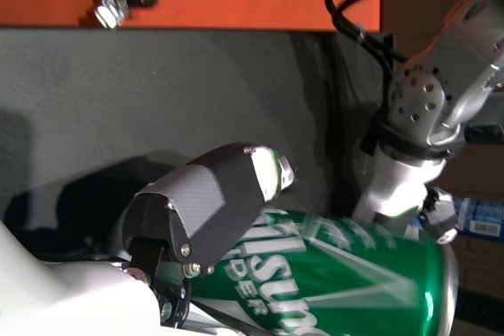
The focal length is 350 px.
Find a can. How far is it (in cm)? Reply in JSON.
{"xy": [486, 220], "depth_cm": 45.6}
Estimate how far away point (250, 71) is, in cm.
22.2
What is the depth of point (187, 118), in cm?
19.2
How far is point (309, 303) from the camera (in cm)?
11.5
